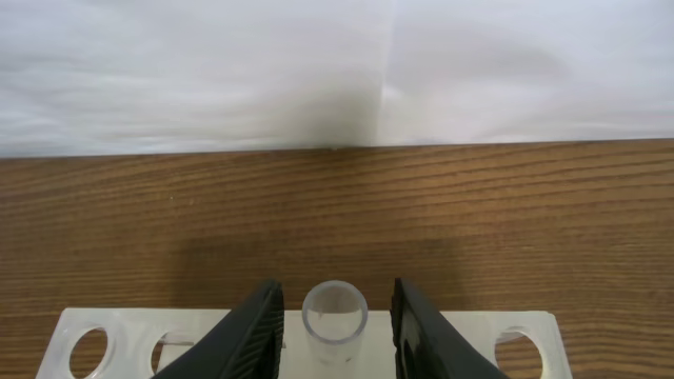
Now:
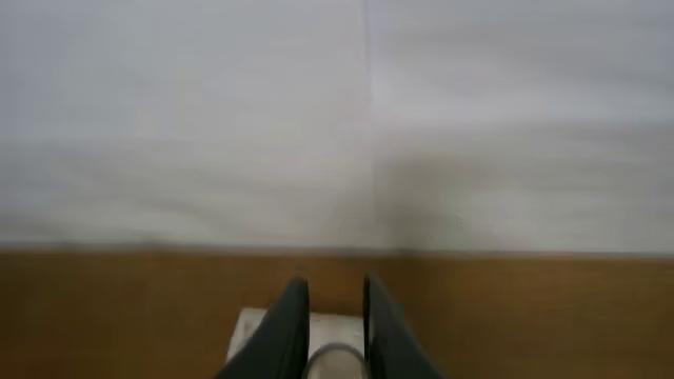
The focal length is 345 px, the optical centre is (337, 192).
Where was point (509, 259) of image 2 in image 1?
[605, 152]
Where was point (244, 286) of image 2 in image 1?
[127, 224]
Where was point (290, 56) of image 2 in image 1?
out of view
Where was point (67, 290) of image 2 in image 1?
out of view
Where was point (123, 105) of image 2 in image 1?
out of view
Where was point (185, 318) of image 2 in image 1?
[1, 295]
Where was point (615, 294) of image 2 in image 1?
out of view
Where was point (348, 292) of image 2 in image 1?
[328, 223]
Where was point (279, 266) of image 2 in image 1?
[195, 184]
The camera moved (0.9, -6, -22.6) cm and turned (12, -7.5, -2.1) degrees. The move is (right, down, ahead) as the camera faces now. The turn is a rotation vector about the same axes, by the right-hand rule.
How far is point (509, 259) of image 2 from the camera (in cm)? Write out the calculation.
Same point in image 1: (605, 152)
Lens distortion: small
With the camera's turn undone = (605, 152) rotated by (-12, 7.5, 2.1) degrees = (686, 236)
Shift in x = 686 - 509 = 177 px
Pixels from centre = 686 - 337 = 349 px
Depth = (focal length × move right - pixels from centre × move ahead) / shift = (345 × 0.9 - 349 × (-22.6)) / 177 = (310.5 - (-7887.4)) / 177 = 8197.9 / 177 = 46.3 cm
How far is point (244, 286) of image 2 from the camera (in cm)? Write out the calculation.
Same point in image 1: (127, 224)
Lens distortion: small
With the camera's turn undone = (127, 224) rotated by (-12, 7.5, 2.1) degrees = (176, 288)
Shift in x = 176 - 244 = -68 px
Pixels from centre = 176 - 337 = -161 px
Depth = (focal length × move right - pixels from centre × move ahead) / shift = (345 × 0.9 - (-161) × (-22.6)) / (-68) = (310.5 - 3638.6) / (-68) = -3328.1 / (-68) = 48.9 cm
